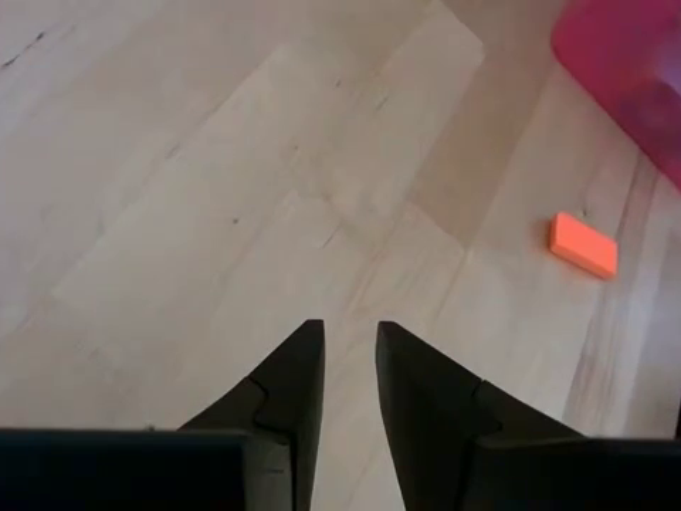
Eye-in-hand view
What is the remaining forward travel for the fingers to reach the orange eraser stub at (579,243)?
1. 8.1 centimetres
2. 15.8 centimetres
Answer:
2. 15.8 centimetres
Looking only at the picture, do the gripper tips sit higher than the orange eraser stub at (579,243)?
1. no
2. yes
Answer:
1. no
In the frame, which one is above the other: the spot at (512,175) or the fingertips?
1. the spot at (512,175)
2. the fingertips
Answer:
1. the spot at (512,175)
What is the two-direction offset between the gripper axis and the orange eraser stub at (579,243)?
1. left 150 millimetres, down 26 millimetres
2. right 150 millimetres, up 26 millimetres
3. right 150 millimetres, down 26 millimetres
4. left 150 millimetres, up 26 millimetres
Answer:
3. right 150 millimetres, down 26 millimetres
